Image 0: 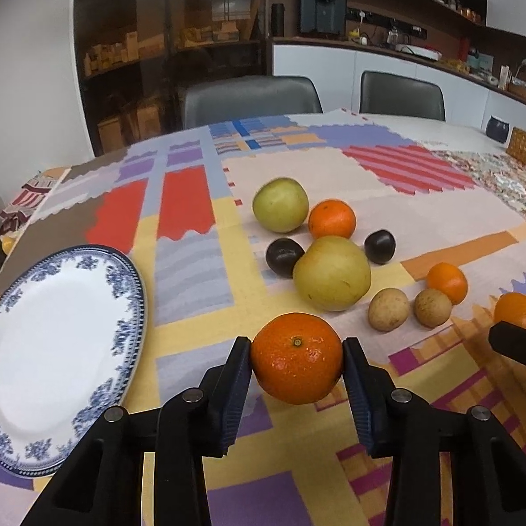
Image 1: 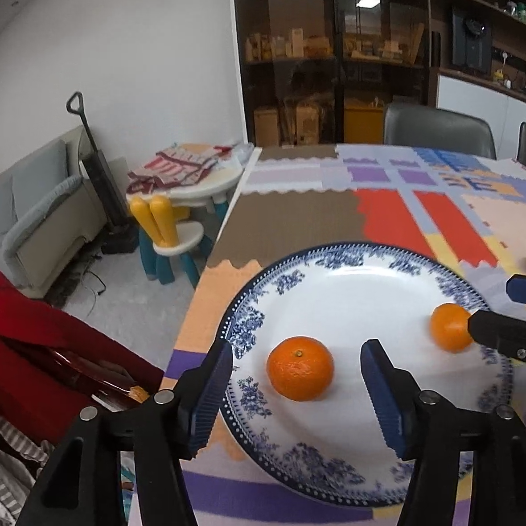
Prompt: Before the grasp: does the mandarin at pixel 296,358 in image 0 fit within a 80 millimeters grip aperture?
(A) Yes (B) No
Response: A

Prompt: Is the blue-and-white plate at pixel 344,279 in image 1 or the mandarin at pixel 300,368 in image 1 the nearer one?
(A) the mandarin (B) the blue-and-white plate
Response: A

